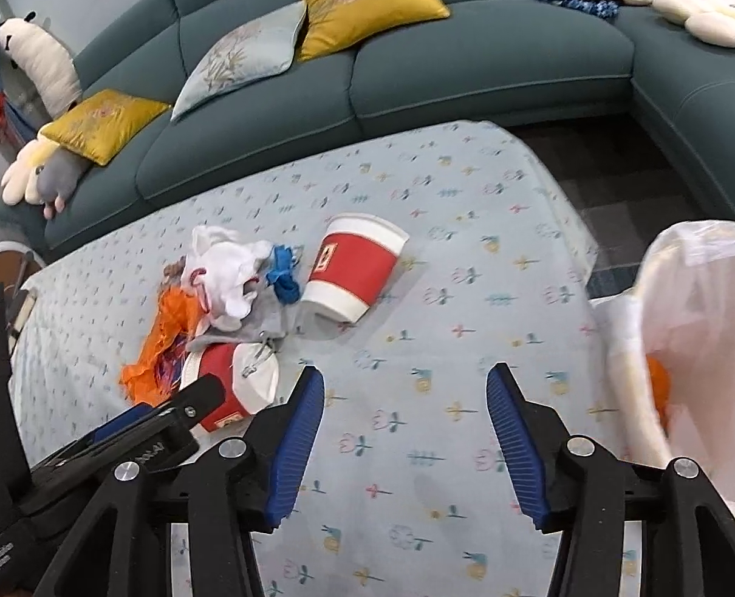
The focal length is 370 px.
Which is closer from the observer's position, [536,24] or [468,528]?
[468,528]

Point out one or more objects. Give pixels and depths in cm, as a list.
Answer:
- teal corner sofa (463,75): 69.4 cm

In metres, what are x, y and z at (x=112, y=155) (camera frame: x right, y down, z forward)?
(-0.933, -0.492, 1.054)

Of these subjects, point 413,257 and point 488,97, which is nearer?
point 413,257

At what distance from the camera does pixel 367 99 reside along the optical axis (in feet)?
2.52

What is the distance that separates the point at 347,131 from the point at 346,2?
42.6cm

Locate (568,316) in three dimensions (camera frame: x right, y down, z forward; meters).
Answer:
(0.149, 0.015, 0.253)

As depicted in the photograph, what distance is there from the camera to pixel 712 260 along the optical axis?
0.714 feet

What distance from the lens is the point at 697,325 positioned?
0.924ft

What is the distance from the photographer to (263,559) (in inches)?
8.82

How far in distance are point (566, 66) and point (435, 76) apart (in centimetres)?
30.4

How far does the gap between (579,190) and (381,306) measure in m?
0.83

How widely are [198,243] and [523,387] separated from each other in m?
0.32

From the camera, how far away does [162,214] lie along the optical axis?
0.56m

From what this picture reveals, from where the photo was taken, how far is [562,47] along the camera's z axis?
2.036 ft

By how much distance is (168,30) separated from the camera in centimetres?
110.8

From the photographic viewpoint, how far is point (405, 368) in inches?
10.97

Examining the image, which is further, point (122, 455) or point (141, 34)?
point (141, 34)
